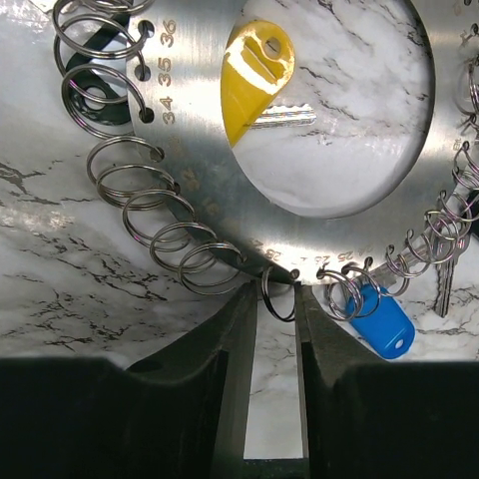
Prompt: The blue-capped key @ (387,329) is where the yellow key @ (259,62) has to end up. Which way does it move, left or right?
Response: right

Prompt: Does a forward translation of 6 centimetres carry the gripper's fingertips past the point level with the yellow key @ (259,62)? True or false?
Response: true

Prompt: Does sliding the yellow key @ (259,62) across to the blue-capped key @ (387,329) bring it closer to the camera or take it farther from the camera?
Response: farther

